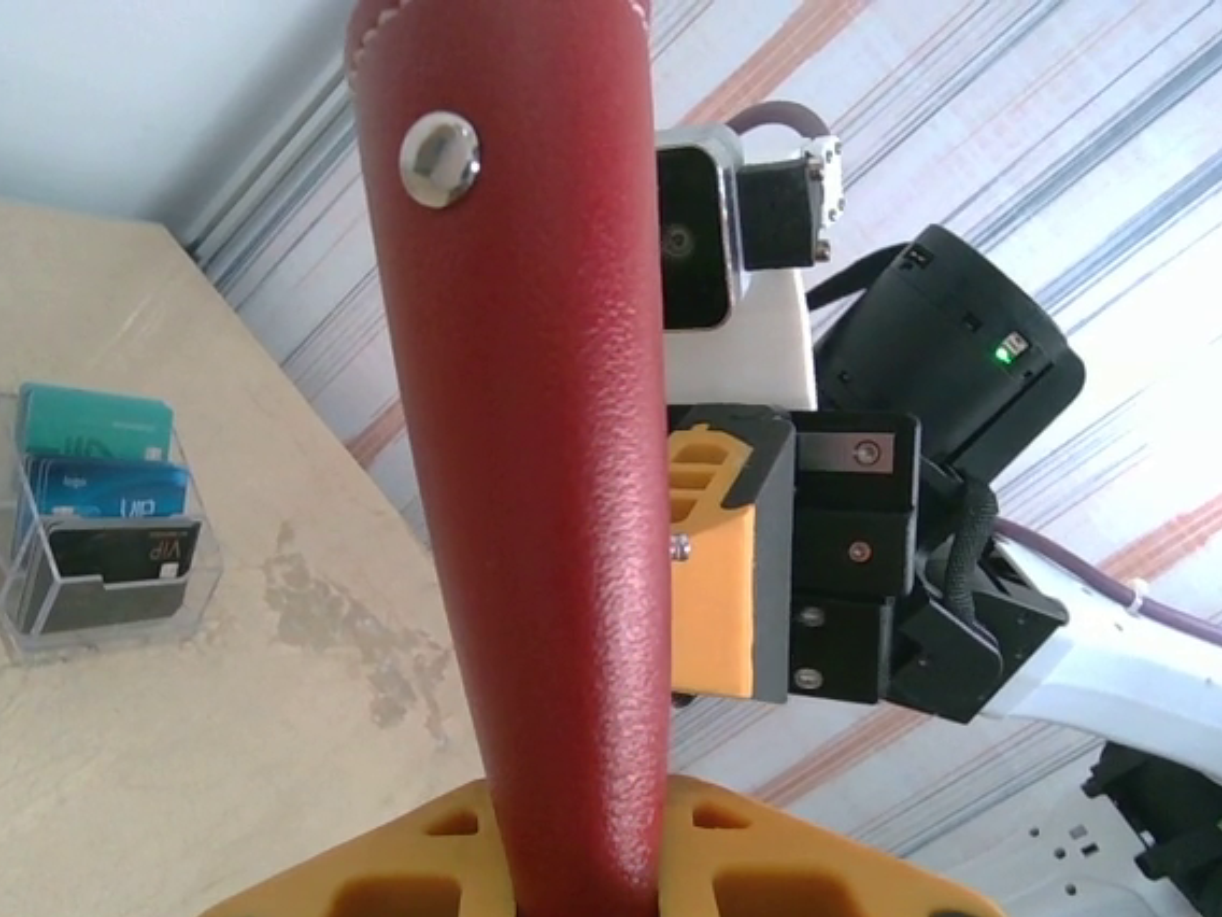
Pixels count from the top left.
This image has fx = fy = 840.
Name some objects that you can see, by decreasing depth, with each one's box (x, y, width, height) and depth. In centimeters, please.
- black card: [17, 517, 183, 116], 42.8 cm
- blue card: [26, 456, 163, 63], 41.5 cm

